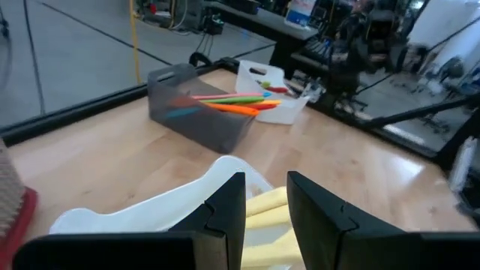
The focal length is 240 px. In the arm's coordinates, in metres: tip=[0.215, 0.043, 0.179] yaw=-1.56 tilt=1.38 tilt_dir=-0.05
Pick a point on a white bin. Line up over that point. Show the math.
White bin: pixel (142, 212)
Spot straight below the gripper: below the image
Gap right in the image: about -0.066 m
Gap up in the image: about 0.081 m
Image right, in the arm's axes = (cos(yaw), sin(yaw)) = (cos(-1.56), sin(-1.56)) = (0.011, -1.000)
Image up, in the arm's axes = (-sin(yaw), cos(yaw)) = (1.000, 0.011)
Move = gap right * image right + gap up * image up = -0.066 * (0.011, -1.000) + 0.081 * (1.000, 0.011) = (0.080, 0.067) m
Goal = tip + move = (0.215, 0.043) + (0.080, 0.067) = (0.295, 0.110) m
Distance to move = sqrt(0.080^2 + 0.067^2) = 0.104 m
Lined up already (within 0.02 m)? 0.104 >= 0.02, so no
